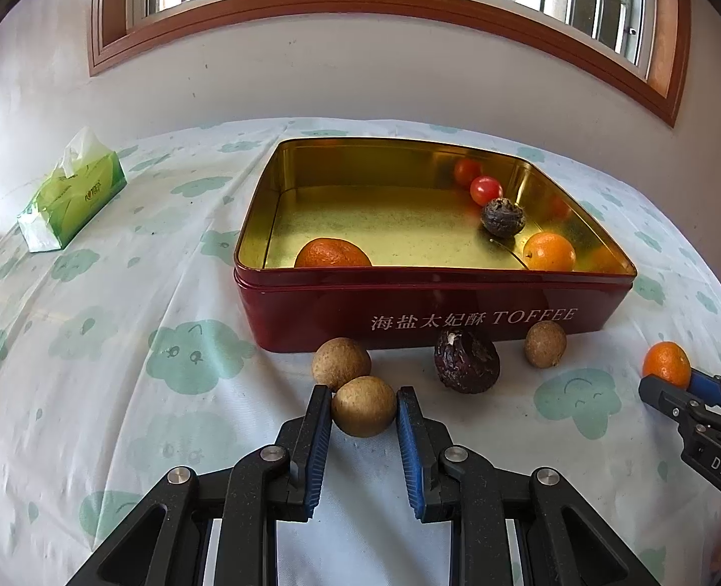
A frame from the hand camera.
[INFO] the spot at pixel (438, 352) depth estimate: 5 in
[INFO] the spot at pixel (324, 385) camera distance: 5 in
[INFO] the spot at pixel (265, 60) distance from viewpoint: 19 in
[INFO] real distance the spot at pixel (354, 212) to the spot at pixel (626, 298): 10 in
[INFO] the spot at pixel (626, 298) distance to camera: 8 in
